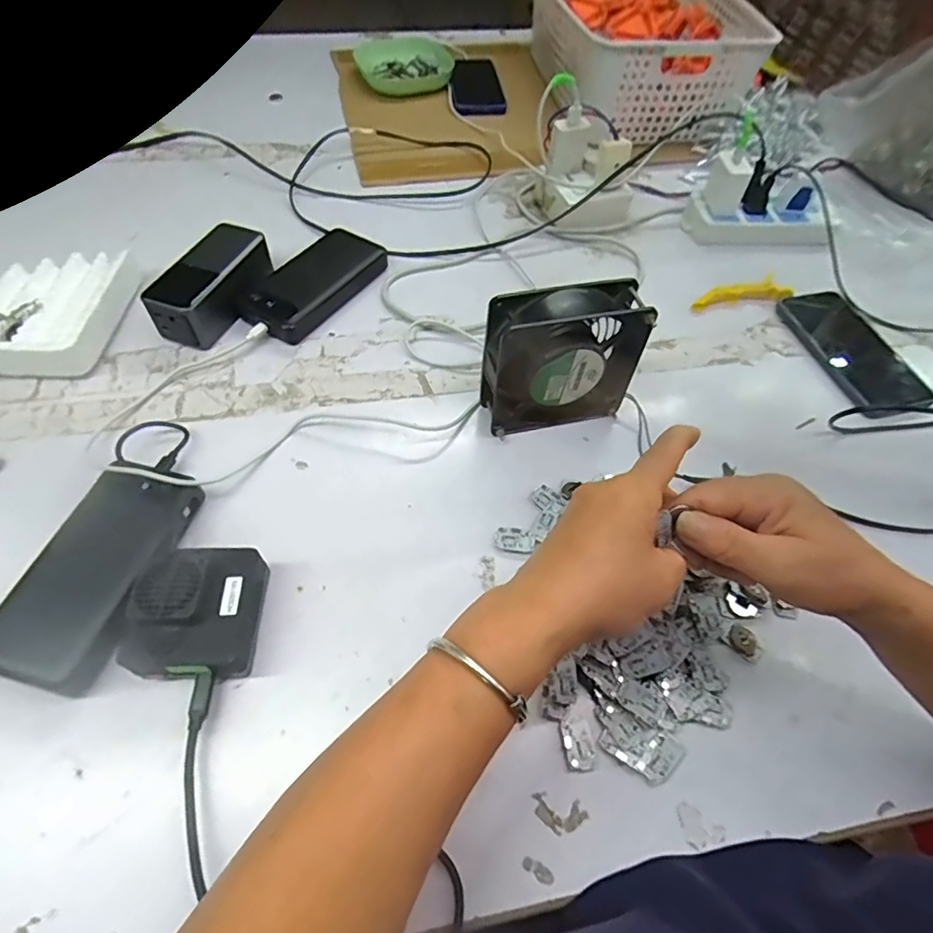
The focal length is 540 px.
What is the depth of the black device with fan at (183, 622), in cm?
34.9
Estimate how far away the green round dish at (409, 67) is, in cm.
84.1
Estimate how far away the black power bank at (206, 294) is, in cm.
52.8
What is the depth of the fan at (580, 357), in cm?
43.7
